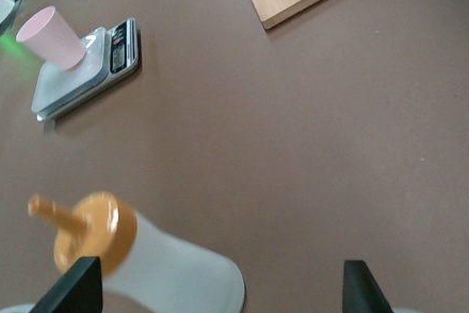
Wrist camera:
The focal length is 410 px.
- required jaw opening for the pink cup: 6.7 cm
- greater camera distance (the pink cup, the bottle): the pink cup
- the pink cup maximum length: 10.2 cm
